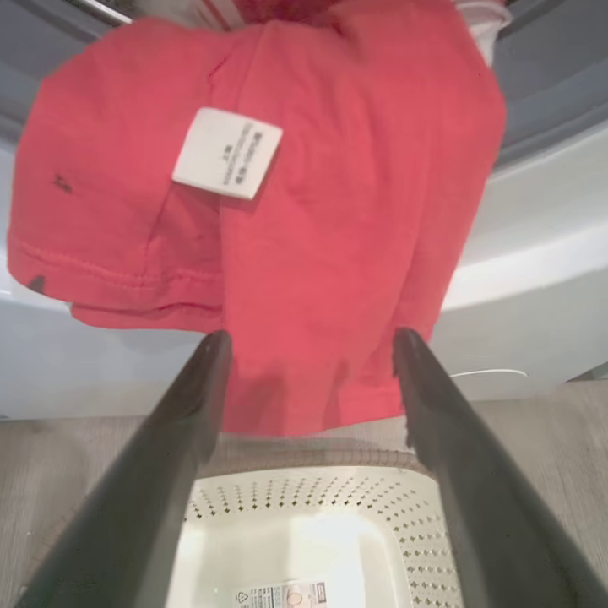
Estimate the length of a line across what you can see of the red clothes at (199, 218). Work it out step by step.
Actual size ≈ 17.2 cm
Endpoints: (10, 218), (474, 218)
Apparent size = 474 - 10 = 464 px
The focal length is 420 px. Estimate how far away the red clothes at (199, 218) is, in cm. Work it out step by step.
Depth = focal length * actual size / apparent size = 420 * 17.2 / 464 = 15.6 cm
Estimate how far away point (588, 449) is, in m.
0.48
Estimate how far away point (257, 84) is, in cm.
13.6
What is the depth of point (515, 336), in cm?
28.8
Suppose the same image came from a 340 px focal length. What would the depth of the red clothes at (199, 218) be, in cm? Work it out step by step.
Depth = focal length * actual size / apparent size = 340 * 17.2 / 464 = 12.6 cm
